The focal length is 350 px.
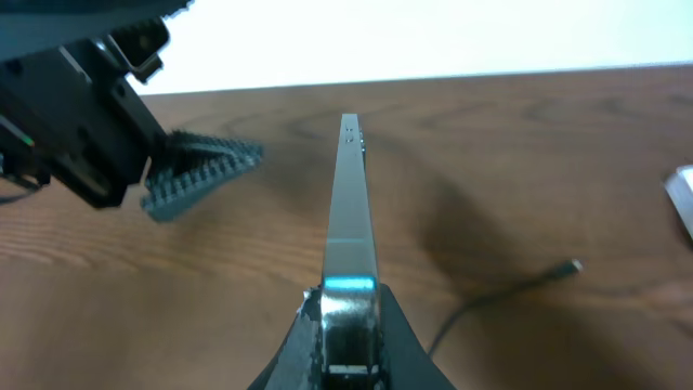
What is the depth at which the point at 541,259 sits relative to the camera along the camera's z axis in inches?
13.15

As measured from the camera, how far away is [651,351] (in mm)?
272

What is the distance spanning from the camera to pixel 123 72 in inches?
9.37

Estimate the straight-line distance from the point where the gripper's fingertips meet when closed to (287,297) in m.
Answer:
0.286

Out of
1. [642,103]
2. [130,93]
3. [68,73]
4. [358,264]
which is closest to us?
[358,264]

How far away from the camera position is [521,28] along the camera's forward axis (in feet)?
1.540

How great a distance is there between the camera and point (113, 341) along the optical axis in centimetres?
37.3

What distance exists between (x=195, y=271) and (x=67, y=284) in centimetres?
17.5

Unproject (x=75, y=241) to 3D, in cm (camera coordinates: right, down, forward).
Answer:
(-36.7, 6.5, 47.7)

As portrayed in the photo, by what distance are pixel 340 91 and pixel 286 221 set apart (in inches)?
10.00

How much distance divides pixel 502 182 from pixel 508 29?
8.93 inches

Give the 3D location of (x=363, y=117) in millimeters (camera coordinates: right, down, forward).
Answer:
(30, -112, 519)

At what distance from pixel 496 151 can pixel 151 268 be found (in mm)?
445

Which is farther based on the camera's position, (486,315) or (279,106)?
(279,106)

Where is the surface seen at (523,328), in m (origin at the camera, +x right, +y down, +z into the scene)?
(0.155, 0.116, 0.300)

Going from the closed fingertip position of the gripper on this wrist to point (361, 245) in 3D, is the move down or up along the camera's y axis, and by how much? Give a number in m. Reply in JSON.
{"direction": "up", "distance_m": 0.023}

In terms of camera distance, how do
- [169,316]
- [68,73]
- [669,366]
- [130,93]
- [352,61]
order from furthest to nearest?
[352,61] > [169,316] > [669,366] > [130,93] > [68,73]

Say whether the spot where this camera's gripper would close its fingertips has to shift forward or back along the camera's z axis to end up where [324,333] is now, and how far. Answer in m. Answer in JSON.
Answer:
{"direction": "back", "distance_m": 0.028}

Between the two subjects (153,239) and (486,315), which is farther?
(153,239)

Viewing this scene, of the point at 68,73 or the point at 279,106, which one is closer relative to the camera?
the point at 68,73

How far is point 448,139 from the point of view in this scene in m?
0.459

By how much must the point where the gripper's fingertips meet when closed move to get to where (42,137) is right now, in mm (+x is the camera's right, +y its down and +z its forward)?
(-149, -63, 78)

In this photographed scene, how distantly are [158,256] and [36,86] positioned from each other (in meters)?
0.302

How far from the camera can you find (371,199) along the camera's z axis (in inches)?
16.59

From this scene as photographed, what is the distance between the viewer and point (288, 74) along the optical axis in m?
0.576

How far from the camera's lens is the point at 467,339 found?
30.5cm

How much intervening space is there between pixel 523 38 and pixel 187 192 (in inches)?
18.99
